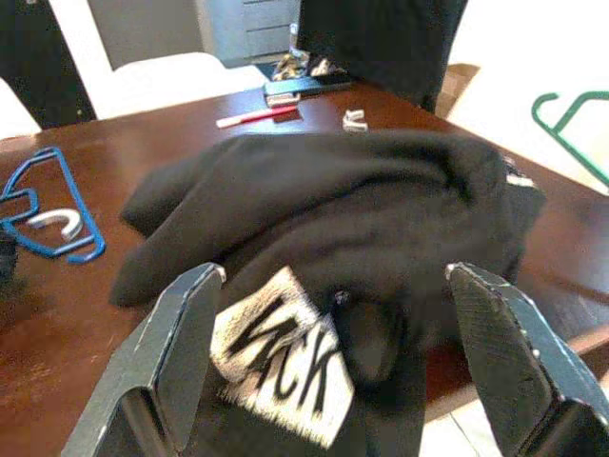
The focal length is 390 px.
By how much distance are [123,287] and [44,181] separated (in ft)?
1.211

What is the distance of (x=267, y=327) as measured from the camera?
0.212 metres

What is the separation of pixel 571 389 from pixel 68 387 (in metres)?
0.290

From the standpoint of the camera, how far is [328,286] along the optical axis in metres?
0.203

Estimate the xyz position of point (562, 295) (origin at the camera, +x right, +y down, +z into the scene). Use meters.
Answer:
(0.183, 0.048, 0.283)

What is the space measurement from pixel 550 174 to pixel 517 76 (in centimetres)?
27.9

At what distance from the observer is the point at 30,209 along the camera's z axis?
1.492ft

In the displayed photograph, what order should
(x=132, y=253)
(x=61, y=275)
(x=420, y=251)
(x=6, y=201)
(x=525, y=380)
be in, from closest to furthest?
(x=525, y=380) < (x=420, y=251) < (x=132, y=253) < (x=61, y=275) < (x=6, y=201)

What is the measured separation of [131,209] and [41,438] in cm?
14.6

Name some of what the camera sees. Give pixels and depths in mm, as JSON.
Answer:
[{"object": "white label", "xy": [281, 367], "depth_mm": 214}]

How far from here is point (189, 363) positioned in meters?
0.084

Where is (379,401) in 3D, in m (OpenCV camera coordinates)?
(0.037, 0.091, 0.207)

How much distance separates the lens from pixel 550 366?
69 millimetres

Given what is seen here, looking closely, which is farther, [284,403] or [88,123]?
[88,123]

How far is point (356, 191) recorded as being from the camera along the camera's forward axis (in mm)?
220

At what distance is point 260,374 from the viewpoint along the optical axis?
0.717ft

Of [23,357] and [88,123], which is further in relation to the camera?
[88,123]

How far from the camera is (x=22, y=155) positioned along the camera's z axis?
0.607m
